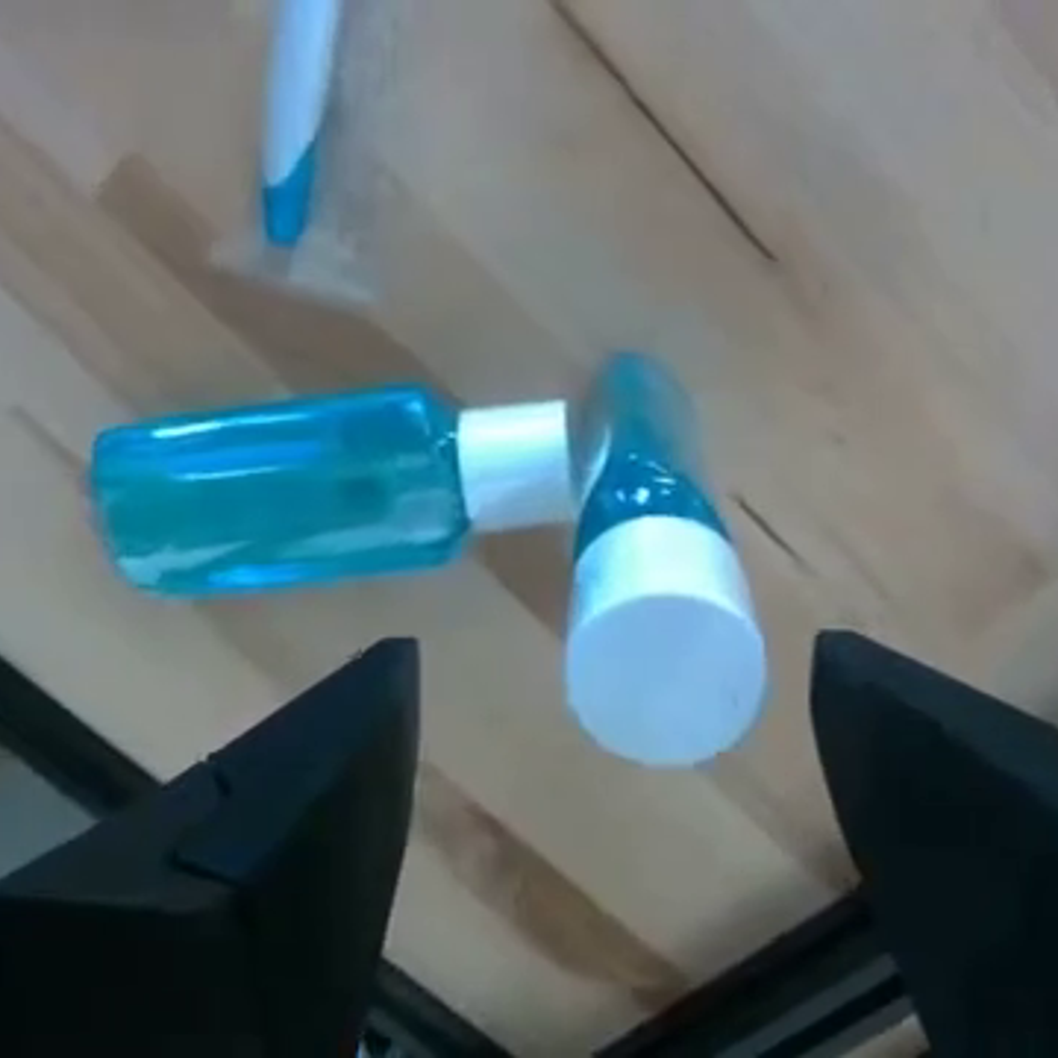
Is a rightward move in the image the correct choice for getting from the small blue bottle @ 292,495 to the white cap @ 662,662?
Yes.
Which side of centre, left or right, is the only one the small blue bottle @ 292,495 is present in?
Left.
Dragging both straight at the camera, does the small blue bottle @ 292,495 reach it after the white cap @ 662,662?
Yes.
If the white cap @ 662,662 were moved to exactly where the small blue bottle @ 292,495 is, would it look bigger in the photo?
No.
